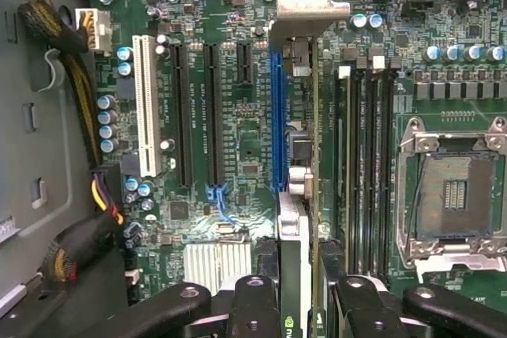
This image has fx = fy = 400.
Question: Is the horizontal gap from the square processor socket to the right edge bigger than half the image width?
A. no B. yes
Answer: A. no

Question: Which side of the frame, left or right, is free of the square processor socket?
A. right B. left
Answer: B. left

